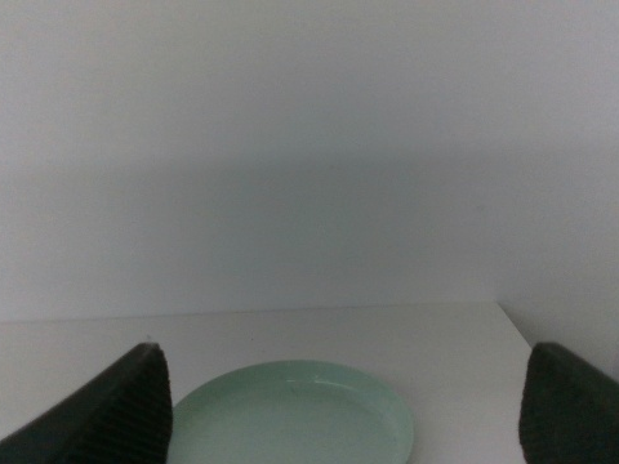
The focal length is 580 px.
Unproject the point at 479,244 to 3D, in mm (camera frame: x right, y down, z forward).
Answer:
(190, 14, 655)

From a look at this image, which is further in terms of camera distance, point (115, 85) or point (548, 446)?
point (115, 85)

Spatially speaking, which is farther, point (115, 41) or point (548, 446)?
point (115, 41)

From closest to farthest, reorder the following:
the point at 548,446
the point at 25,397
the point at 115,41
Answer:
the point at 548,446
the point at 25,397
the point at 115,41

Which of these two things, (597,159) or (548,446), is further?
(597,159)

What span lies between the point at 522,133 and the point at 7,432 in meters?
0.558

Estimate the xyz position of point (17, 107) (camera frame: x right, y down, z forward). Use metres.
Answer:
(-0.302, -0.129, 0.606)

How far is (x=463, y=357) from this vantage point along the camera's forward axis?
0.554 meters

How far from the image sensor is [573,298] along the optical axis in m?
0.676

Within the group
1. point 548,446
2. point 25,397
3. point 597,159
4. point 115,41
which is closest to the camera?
point 548,446

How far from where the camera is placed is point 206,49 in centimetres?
58.9

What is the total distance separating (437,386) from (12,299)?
1.591ft

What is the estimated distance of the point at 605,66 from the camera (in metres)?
0.598

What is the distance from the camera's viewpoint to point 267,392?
1.661 feet

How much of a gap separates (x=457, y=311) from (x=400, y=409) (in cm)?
22.3

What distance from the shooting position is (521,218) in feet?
2.122

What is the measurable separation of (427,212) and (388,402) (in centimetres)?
24.4

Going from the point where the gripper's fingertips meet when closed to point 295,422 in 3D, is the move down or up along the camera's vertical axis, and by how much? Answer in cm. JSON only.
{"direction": "down", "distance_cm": 11.9}

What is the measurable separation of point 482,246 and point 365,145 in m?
0.178

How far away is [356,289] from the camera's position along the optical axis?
0.670 m

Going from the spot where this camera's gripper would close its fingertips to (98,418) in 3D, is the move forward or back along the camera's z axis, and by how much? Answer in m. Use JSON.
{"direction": "back", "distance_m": 0.032}

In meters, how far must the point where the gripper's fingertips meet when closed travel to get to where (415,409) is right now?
0.383

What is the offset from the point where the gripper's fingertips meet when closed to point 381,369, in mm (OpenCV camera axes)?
(59, 95, 421)

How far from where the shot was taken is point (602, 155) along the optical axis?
62.6 cm

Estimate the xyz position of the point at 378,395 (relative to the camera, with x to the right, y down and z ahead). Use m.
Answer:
(0.057, 0.135, 0.482)

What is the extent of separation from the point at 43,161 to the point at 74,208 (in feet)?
0.189

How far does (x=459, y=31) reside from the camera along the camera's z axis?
1.921 feet
